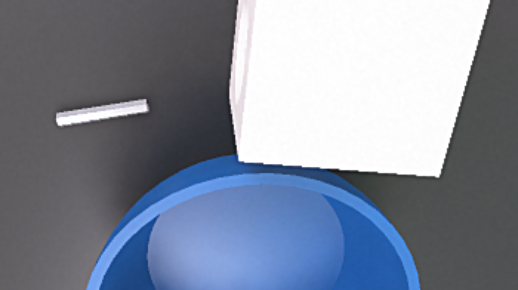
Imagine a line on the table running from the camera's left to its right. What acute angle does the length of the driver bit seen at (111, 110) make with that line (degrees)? 8
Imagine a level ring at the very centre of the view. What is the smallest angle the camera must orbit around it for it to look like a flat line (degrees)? 68
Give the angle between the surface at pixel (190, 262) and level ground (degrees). 0
